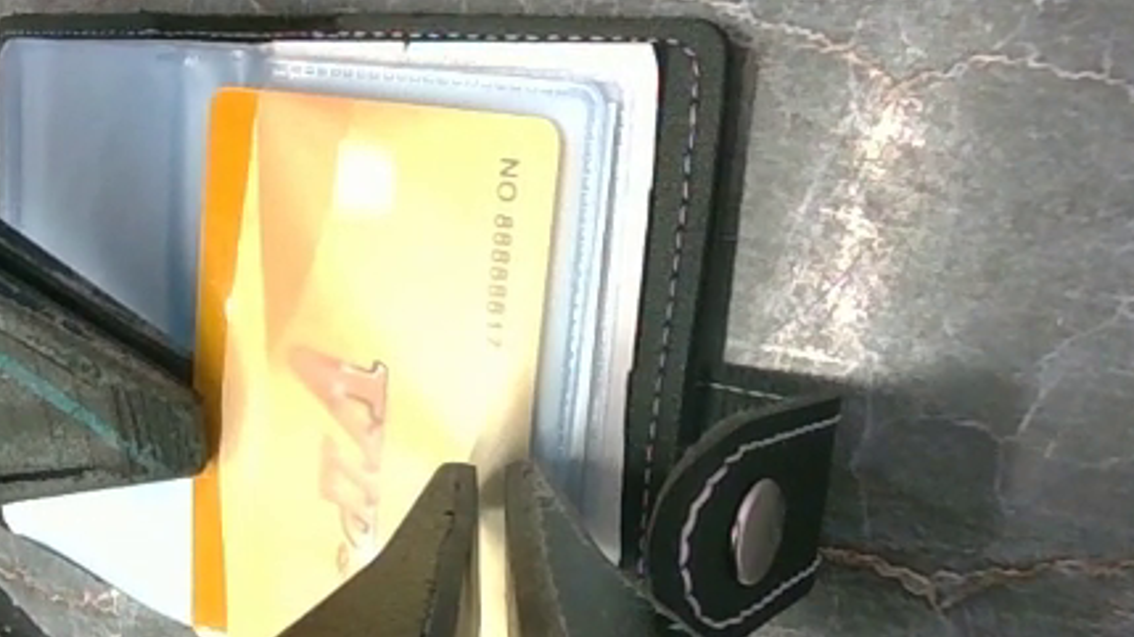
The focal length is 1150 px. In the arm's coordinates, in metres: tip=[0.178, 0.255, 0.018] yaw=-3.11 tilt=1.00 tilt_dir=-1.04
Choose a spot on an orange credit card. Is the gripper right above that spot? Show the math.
Orange credit card: at (379, 199)
Going straight down, the gripper lands at: (540, 476)
Gap right in the image: about -0.019 m
Gap up in the image: about 0.039 m
Image right, in the arm's axes = (cos(yaw), sin(yaw)) = (cos(-3.11), sin(-3.11)) = (-1.000, -0.032)
Image up, in the arm's axes = (-sin(yaw), cos(yaw)) = (0.032, -1.000)
Move = gap right * image right + gap up * image up = -0.019 * (-1.000, -0.032) + 0.039 * (0.032, -1.000) = (0.020, -0.038) m
New position = tip + move = (0.178, 0.255) + (0.020, -0.038) = (0.198, 0.217) m
Length of the move = sqrt(0.020^2 + (-0.038)^2) = 0.043 m
Lined up (within 0.02 m)? 0.043 >= 0.02, so no
